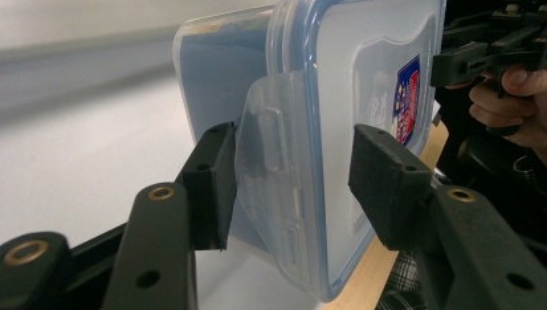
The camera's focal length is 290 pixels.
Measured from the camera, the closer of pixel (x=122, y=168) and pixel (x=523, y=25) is pixel (x=122, y=168).
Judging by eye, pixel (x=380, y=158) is 9.1 cm from the camera.
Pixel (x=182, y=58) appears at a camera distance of 13.8 cm.
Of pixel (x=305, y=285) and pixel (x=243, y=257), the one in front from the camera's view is pixel (x=305, y=285).
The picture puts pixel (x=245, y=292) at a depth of 17.8 cm.
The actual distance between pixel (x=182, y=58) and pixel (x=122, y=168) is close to 8.7 cm.
